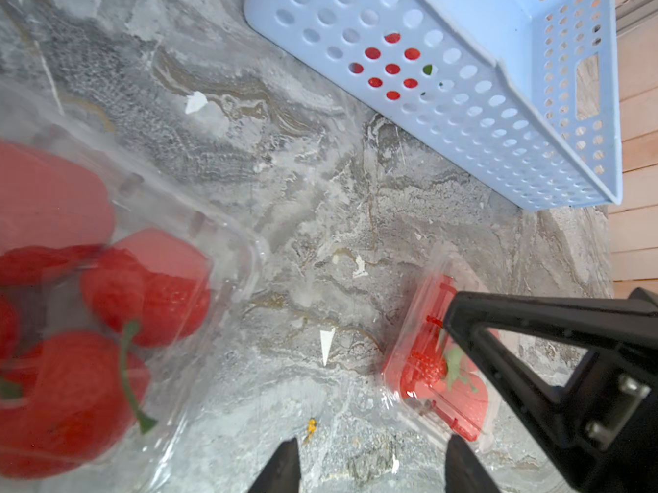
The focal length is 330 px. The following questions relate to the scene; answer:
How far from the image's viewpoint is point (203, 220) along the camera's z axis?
162 millimetres

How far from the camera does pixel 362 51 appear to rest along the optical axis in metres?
0.18

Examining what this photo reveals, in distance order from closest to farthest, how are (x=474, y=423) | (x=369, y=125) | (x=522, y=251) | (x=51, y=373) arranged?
(x=51, y=373) < (x=474, y=423) < (x=369, y=125) < (x=522, y=251)

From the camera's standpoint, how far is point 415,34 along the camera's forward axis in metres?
0.16

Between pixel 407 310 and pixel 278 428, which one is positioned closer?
pixel 278 428

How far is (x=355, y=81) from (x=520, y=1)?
11.50 inches

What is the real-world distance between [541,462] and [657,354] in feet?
0.95

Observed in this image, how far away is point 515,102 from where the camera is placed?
184mm

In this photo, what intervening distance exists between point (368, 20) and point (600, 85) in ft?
0.92

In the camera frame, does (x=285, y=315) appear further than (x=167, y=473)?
Yes

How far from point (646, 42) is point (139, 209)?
2.631 feet

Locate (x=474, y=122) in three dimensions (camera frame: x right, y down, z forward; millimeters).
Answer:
(96, -76, 210)

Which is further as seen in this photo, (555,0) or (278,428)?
(555,0)

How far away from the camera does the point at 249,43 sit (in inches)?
7.29

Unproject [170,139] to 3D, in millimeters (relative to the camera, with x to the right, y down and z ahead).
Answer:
(-69, -44, 160)

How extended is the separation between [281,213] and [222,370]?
0.08 metres

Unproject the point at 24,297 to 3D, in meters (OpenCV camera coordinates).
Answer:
(-0.087, 0.014, 0.108)

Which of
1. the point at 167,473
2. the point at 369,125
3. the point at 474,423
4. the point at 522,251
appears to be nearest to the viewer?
the point at 167,473

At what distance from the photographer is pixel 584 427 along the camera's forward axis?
105mm

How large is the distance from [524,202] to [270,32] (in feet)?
0.86

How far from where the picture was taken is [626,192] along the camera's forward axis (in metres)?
0.53

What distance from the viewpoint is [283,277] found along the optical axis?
0.588 ft

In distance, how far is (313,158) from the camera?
0.20 m
